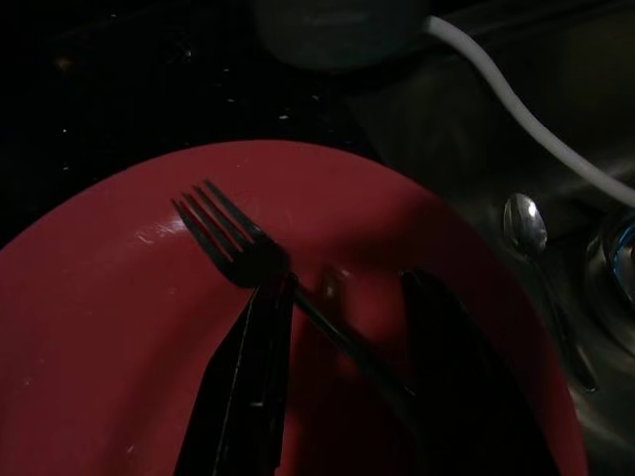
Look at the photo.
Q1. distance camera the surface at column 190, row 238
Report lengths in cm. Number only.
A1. 16.7

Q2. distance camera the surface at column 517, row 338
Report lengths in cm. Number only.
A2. 11.2

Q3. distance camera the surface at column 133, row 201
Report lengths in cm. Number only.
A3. 17.0

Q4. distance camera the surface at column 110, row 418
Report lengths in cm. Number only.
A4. 13.5

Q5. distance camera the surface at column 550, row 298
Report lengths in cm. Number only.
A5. 36.5

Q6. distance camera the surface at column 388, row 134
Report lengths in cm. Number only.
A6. 25.6

